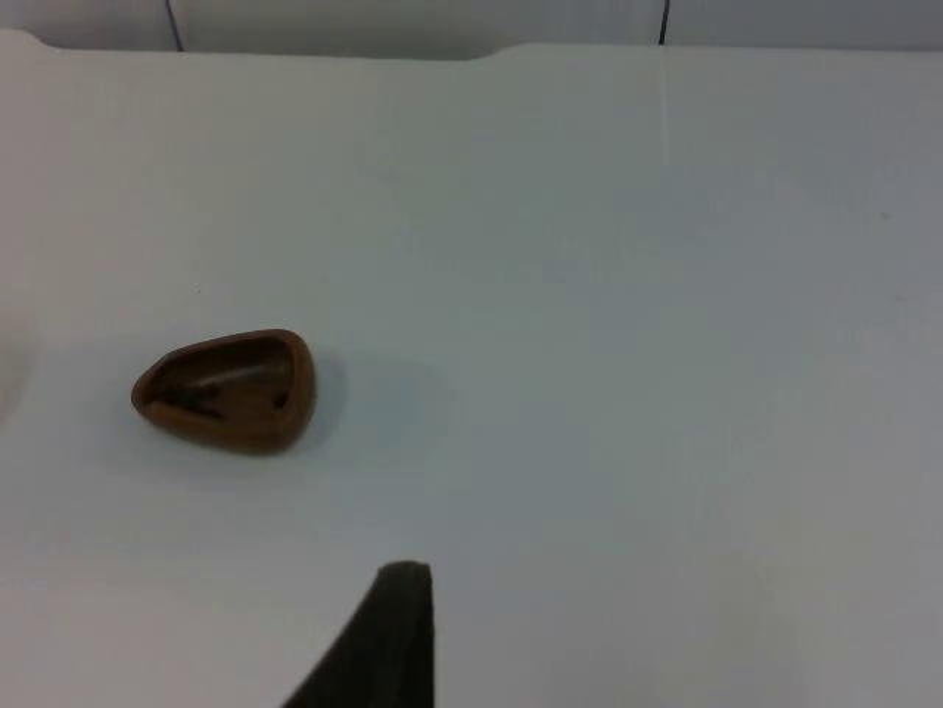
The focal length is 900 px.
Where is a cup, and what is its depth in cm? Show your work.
Position in the image: (229, 390)
Opposite edges: (139, 413), (315, 383)
Size in the image = sqrt((315 - 139)^2 + (413 - 383)^2) = 179 px
Physical size: about 9.0 cm
Depth = focal length * physical size / size in the image = 900 * 9.0 / 179 = 45.3 cm
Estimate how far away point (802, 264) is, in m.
0.552
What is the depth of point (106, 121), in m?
0.667
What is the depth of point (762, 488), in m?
0.448
